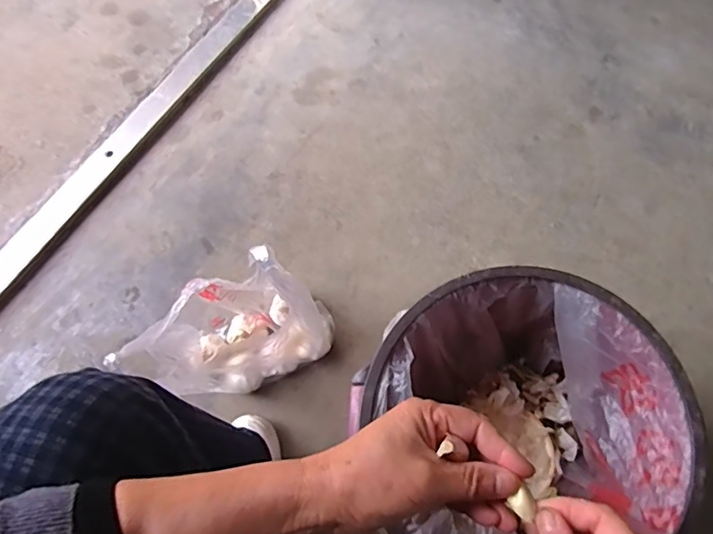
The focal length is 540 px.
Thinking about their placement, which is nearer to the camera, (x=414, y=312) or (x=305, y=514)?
(x=305, y=514)

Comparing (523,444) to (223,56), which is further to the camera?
(223,56)

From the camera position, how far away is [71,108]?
0.980m

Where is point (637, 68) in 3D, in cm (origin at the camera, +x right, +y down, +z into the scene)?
(49.7, -35.0, 91.7)

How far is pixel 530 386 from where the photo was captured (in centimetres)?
61.3

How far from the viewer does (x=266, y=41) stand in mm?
1019

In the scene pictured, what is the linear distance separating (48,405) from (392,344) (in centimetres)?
25.7

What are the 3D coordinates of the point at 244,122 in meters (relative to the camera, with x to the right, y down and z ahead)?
(-0.195, -0.254, 0.961)

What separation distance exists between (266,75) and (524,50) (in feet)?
1.554

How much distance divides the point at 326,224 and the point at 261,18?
17.89 inches

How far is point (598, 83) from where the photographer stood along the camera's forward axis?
91.5 cm

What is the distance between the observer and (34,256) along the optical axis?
89.5 centimetres

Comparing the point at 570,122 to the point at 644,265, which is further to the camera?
the point at 570,122

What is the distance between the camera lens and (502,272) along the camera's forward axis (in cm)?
48.3

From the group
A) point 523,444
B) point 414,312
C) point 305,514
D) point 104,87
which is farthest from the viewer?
point 104,87

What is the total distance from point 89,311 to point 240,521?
0.671 meters

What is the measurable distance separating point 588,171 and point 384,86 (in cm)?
38.4

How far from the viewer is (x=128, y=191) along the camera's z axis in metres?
0.937

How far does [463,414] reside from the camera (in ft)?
1.062

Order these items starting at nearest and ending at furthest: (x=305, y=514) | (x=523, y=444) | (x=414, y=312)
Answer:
(x=305, y=514), (x=414, y=312), (x=523, y=444)

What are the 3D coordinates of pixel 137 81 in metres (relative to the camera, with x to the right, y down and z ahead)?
(-0.393, -0.336, 0.999)

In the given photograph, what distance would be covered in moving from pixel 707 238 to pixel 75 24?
1.207m

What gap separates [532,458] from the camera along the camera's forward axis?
0.574 m
